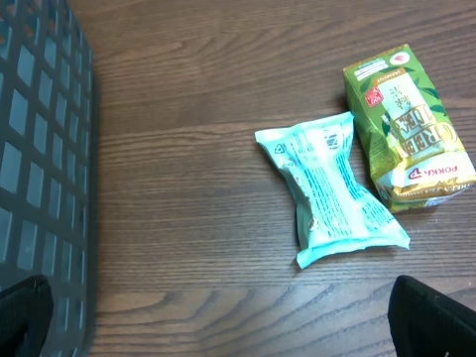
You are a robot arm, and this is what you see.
Q: Should the TCP slide left or right to align with the teal packet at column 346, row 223?
A: Right.
Q: Compute the distance along the gripper's forward axis from the finger tips to the teal packet. Measure in cm. A rough figure will do.
A: Around 13 centimetres.
